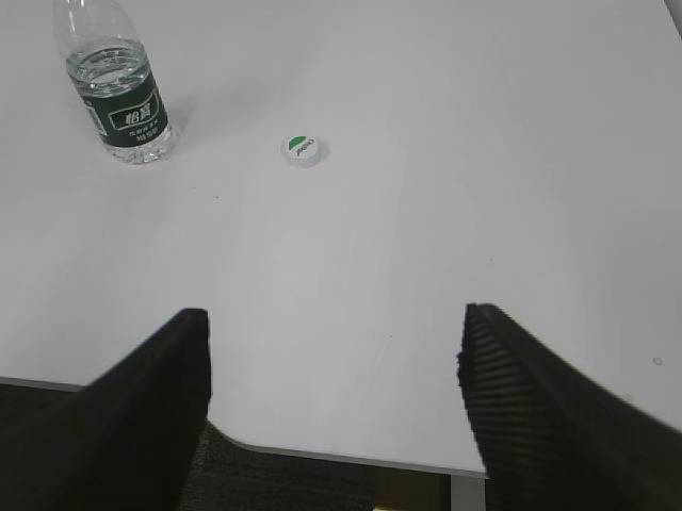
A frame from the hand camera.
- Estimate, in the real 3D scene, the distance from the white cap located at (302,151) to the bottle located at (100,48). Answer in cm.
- 16.8 centimeters
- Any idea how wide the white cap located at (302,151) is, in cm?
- 3.3 centimeters
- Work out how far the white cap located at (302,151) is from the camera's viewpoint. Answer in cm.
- 45.3 centimeters
